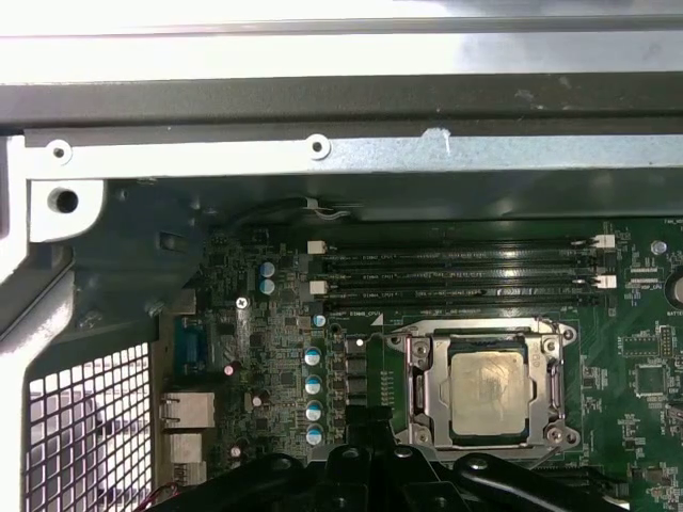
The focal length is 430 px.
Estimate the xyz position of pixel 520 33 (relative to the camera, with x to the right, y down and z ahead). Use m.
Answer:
(0.112, -0.140, 0.258)

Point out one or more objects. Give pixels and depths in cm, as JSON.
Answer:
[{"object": "cpu cover", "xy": [427, 389], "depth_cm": 22.1}]

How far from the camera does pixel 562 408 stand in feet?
0.727

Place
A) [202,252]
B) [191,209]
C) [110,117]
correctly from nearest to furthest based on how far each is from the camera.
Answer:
[110,117] < [191,209] < [202,252]

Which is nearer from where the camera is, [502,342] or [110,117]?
[110,117]

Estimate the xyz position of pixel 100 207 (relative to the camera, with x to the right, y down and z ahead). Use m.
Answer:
(-0.047, -0.010, 0.083)

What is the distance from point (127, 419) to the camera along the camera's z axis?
0.170 metres

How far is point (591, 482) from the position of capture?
219mm

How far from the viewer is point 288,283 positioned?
229 mm

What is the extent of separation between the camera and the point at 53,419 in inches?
4.98

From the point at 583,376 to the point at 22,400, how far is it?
0.806ft

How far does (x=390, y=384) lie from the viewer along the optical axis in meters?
0.227

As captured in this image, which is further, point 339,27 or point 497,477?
point 339,27

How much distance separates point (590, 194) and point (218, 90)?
0.153m

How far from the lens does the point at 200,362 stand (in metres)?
0.223

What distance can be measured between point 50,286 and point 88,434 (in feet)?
0.244

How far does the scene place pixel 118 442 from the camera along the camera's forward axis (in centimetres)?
16.3

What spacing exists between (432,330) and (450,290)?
2.3 centimetres
